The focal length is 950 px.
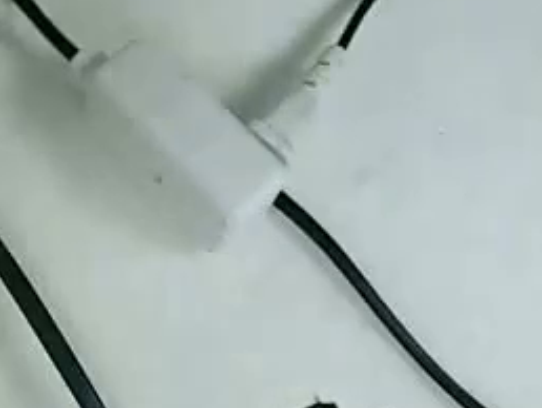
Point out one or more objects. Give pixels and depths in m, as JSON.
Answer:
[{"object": "socket", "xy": [177, 150], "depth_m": 0.244}]

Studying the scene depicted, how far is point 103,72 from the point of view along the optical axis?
0.816 ft

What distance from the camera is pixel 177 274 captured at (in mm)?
258

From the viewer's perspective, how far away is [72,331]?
0.818ft

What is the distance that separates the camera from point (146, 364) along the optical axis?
0.251m

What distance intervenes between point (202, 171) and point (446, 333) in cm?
8.5

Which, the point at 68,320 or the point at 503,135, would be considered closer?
the point at 68,320

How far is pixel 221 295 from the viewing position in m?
0.259

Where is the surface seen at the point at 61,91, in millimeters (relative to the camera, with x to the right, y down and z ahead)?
(-54, -29, 262)

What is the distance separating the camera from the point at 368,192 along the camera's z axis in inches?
10.81

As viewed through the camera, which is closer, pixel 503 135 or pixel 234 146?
pixel 234 146

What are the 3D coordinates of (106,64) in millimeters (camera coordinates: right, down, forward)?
(-41, -34, 251)

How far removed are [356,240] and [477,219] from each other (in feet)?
0.128

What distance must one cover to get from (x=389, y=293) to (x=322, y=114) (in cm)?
5.4

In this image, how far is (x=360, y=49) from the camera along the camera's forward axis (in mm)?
283

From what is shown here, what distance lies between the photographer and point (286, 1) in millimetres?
281

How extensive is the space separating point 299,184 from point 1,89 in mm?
80
